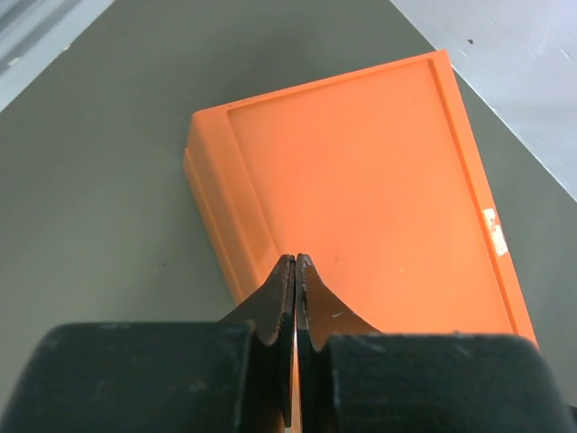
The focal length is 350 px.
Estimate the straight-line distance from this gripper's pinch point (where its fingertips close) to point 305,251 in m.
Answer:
0.037

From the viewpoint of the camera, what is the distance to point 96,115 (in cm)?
28.5

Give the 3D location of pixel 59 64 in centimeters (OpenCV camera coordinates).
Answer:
(-18.8, -12.2, 27.9)

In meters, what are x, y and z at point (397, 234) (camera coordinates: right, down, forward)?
(0.060, 0.010, 0.202)

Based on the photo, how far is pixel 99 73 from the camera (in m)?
0.288

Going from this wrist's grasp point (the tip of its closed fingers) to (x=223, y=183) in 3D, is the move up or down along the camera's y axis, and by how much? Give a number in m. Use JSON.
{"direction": "up", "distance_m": 0.036}

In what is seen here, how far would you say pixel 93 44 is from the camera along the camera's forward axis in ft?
0.942

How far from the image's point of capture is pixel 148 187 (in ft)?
0.970

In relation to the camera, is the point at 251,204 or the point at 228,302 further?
the point at 228,302

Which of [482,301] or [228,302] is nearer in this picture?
[482,301]

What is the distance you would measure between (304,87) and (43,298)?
0.252 metres

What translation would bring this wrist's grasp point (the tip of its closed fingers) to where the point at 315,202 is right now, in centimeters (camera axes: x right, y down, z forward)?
(1.1, -2.7, 3.9)

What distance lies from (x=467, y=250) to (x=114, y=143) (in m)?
0.277

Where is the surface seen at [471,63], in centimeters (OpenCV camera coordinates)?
(19.7, -16.9, 38.4)

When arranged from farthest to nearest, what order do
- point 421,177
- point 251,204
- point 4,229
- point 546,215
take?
1. point 546,215
2. point 4,229
3. point 421,177
4. point 251,204

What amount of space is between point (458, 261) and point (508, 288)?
0.042m

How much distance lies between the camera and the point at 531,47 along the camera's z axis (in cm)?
33.6

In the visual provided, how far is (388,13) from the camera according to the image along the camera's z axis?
37.6 cm

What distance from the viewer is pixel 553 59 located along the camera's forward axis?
334 mm

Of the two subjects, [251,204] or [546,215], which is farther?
[546,215]

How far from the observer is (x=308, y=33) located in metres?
0.346

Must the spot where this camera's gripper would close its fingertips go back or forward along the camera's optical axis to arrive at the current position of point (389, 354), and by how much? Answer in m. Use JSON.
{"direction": "back", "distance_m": 0.116}

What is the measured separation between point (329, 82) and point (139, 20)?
0.682 ft

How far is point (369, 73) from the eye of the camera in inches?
7.87

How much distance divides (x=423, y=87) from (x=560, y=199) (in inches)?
14.14

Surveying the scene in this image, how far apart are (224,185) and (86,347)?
0.482 ft

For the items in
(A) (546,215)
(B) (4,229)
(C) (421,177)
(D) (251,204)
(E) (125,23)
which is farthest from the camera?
(A) (546,215)
